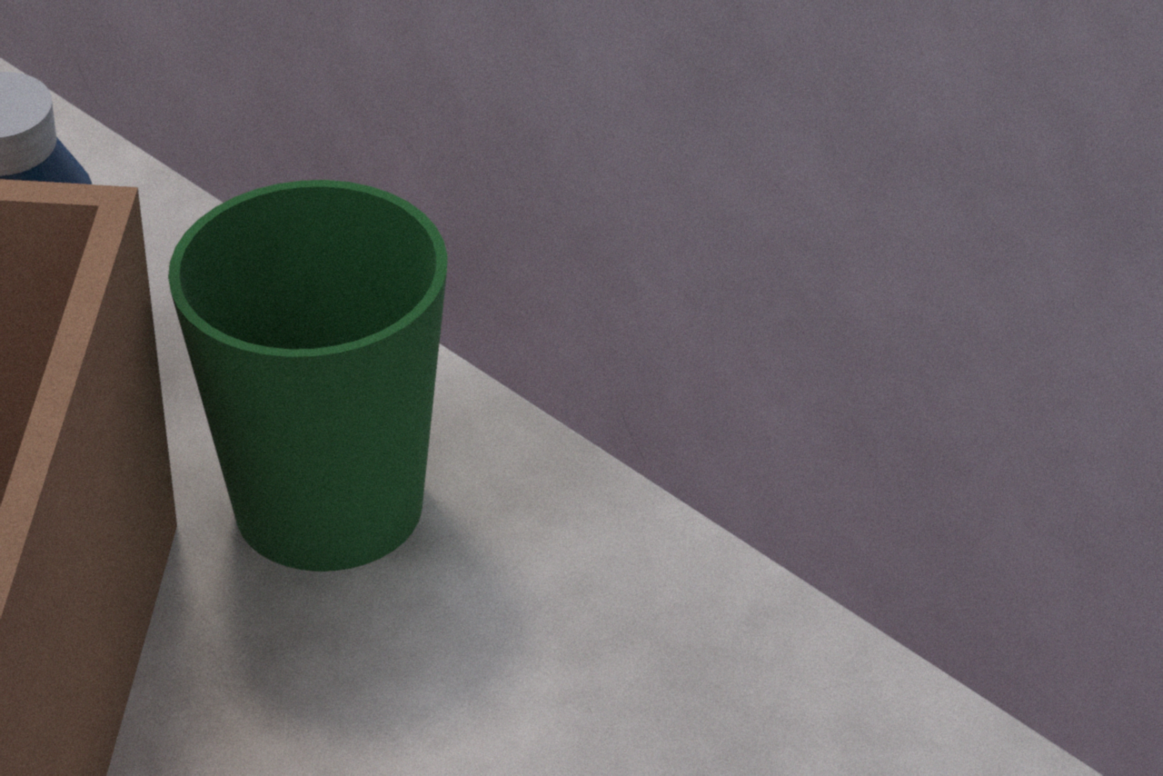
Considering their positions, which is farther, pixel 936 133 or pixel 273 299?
pixel 936 133

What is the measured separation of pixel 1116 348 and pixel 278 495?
13.71 inches

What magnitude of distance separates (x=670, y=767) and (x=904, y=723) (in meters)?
0.064

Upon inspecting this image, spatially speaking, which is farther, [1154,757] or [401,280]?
[1154,757]

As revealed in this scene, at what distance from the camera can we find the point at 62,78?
191.5 centimetres

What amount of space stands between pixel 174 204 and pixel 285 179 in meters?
0.423

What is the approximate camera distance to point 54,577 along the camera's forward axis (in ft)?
3.744

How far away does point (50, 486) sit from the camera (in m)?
1.131

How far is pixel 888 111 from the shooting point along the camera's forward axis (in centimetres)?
151.5

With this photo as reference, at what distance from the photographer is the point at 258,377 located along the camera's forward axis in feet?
3.994

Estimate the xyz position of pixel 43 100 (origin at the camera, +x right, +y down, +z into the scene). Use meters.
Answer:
(-0.147, -0.079, 1.267)

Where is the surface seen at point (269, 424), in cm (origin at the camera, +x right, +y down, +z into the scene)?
(-8.3, 1.0, 123.1)

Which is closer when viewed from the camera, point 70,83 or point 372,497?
point 372,497

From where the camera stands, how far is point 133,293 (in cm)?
121.3

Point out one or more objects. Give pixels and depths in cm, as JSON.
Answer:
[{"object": "cup", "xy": [324, 411], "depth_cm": 122.5}]

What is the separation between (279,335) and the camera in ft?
4.218

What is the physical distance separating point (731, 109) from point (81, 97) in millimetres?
422

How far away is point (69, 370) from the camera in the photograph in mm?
1156
